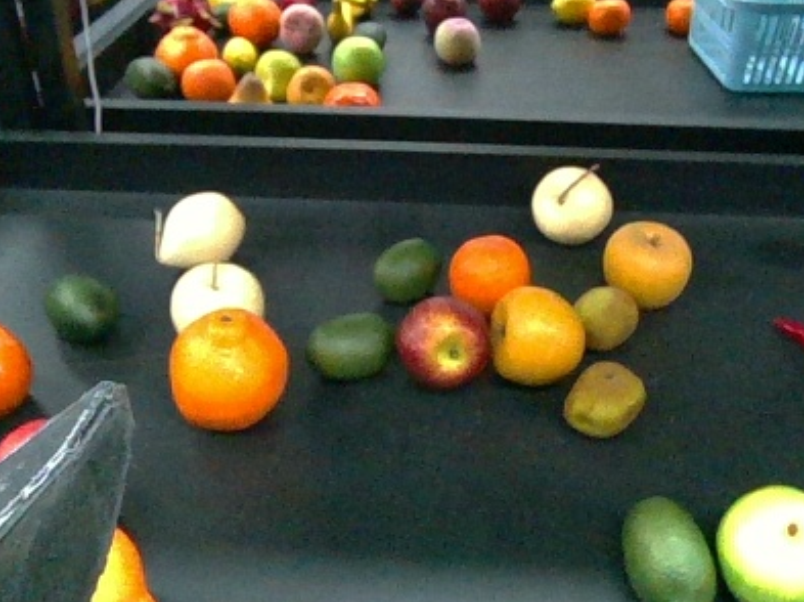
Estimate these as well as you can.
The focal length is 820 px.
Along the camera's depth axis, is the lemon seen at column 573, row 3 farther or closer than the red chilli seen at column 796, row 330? farther
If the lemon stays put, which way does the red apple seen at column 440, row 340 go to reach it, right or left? right
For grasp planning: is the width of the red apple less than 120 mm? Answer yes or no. yes
